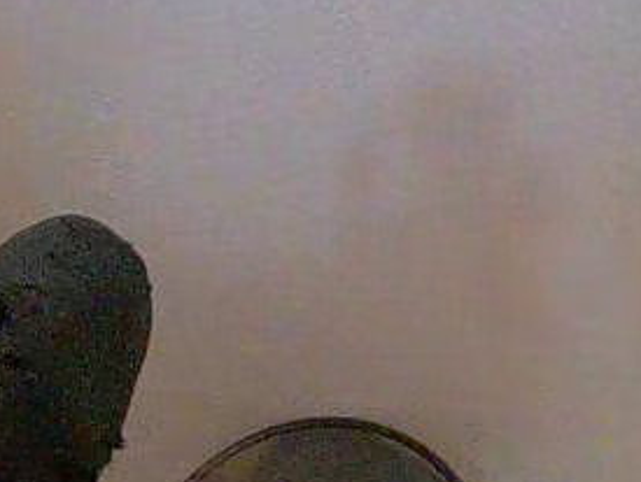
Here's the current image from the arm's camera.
Query: Which would the camera see as farther away: point [57, 420] or point [402, 10]?
Result: point [402, 10]
Query: Camera-to-point [404, 301] range?
Result: 0.595 m
Query: What's farther from the viewpoint: point [50, 29] or point [264, 450]?
Result: point [264, 450]
Query: Point [264, 450] to point [57, 420], how far?
Result: 0.664 m
Query: what depth is point [304, 152] at
Result: 0.521 m
Query: Is it more than 0.3 m from the camera to point [38, 45]? (Y/N)
Result: Y
Query: What distance is there between point [50, 29] and point [404, 301]?
Result: 0.264 m
